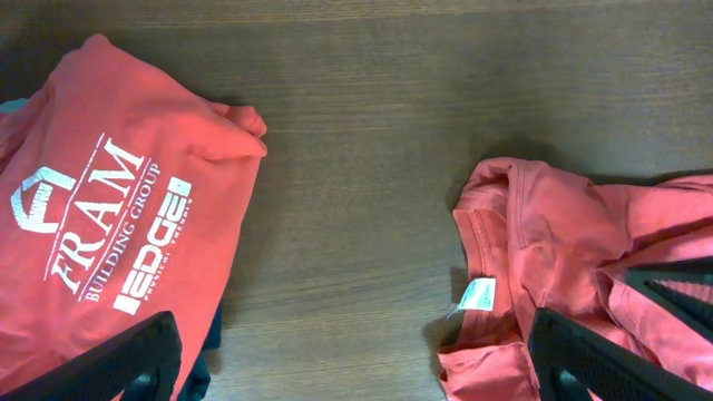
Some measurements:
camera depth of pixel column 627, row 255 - 0.357 metres
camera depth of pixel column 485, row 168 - 0.342 metres
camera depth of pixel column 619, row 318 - 0.350 metres
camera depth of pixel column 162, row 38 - 0.326 metres
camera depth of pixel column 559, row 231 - 0.351 metres
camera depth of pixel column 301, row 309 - 0.350 metres
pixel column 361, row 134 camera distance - 0.345 metres
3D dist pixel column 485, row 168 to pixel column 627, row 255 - 0.172 metres
